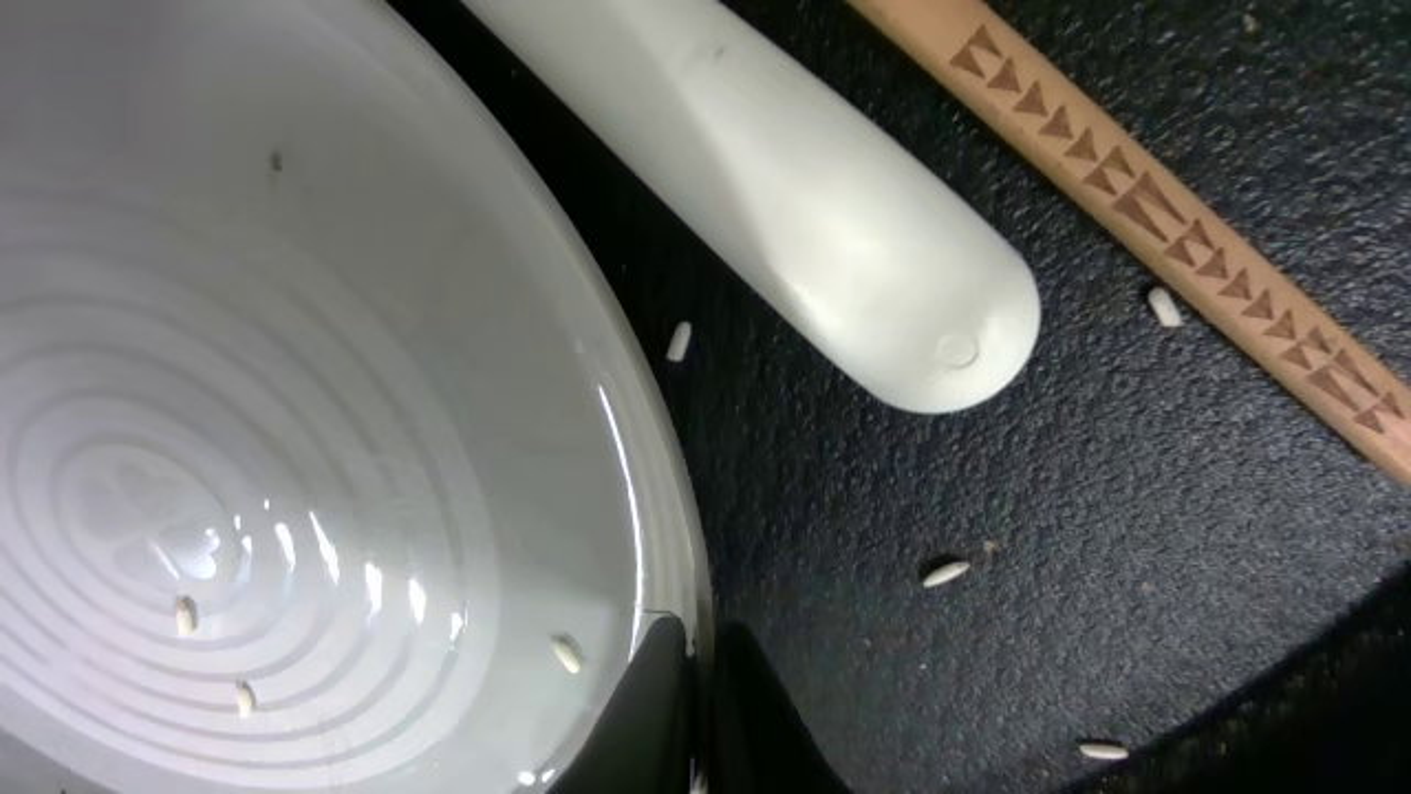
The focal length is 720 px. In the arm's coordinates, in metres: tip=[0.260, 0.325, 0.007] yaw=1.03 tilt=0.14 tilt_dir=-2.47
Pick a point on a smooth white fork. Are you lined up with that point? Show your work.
Smooth white fork: at (816, 221)
Spot straight below the gripper: (706, 612)
Error right in the image ~ 0.012 m
Error up in the image ~ 0.056 m
Image right, in the arm's axes = (cos(yaw), sin(yaw)) = (cos(1.03), sin(1.03)) = (0.515, 0.857)
Image up, in the arm's axes = (-sin(yaw), cos(yaw)) = (-0.857, 0.515)
Move = error right * image right + error up * image up = 0.012 * (0.515, 0.857) + 0.056 * (-0.857, 0.515) = (-0.042, 0.039) m
Goal = tip + move = (0.260, 0.325) + (-0.042, 0.039) = (0.218, 0.364) m
Distance to move = sqrt((-0.042)**2 + 0.039**2) = 0.057 m
Lined up (within 0.02 m)? 0.057 >= 0.02, so no
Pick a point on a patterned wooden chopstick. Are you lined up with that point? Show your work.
Patterned wooden chopstick: at (1167, 221)
Spot straight below the gripper: (706, 612)
Error right in the image ~ 0.050 m
Error up in the image ~ 0.056 m
Image right, in the arm's axes = (cos(yaw), sin(yaw)) = (cos(1.03), sin(1.03)) = (0.515, 0.857)
Image up, in the arm's axes = (-sin(yaw), cos(yaw)) = (-0.857, 0.515)
Move = error right * image right + error up * image up = 0.050 * (0.515, 0.857) + 0.056 * (-0.857, 0.515) = (-0.022, 0.072) m
Goal = tip + move = (0.260, 0.325) + (-0.022, 0.072) = (0.238, 0.397) m
Distance to move = sqrt((-0.022)**2 + 0.072**2) = 0.075 m
Lined up (within 0.02 m)? 0.075 >= 0.02, so no
